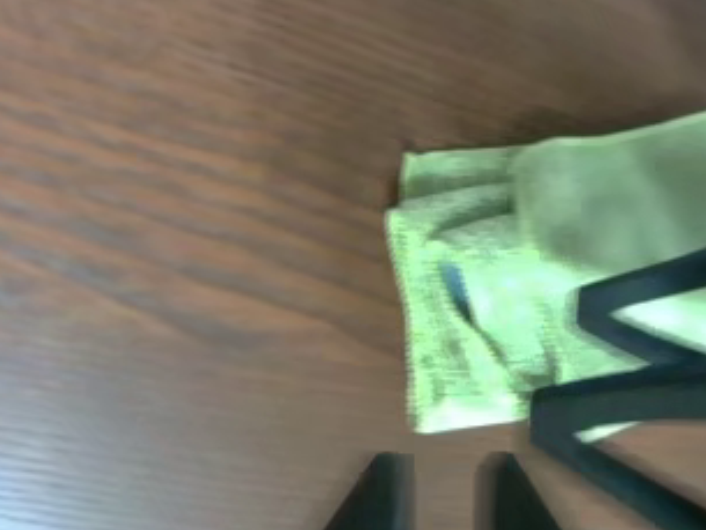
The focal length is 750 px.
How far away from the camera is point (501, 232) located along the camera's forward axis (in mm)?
287

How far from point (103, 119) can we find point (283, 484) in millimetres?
150

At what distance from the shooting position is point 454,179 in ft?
1.01

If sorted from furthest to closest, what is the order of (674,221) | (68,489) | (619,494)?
(674,221), (68,489), (619,494)

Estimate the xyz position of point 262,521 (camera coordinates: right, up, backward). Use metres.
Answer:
(-0.032, -0.095, -0.290)

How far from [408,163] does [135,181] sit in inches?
4.12

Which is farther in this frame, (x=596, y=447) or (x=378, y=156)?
(x=378, y=156)

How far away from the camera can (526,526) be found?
7.2 cm

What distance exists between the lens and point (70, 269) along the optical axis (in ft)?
0.91

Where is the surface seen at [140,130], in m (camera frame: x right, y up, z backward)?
(-0.077, 0.050, -0.284)

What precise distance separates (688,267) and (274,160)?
15.8cm

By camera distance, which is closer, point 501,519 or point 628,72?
point 501,519

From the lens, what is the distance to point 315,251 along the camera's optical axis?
0.30 m

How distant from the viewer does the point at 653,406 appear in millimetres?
157

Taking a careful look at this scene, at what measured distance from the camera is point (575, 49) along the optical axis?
327mm

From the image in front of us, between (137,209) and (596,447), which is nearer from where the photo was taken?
(596,447)

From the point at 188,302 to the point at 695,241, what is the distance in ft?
0.66

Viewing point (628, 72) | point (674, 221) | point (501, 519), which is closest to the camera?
point (501, 519)

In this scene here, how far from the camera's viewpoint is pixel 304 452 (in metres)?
0.29

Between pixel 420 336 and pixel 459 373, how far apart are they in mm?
21

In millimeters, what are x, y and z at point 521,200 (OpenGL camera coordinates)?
(68, 26, -294)

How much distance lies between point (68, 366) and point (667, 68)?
0.29 meters

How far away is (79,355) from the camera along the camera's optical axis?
277 millimetres
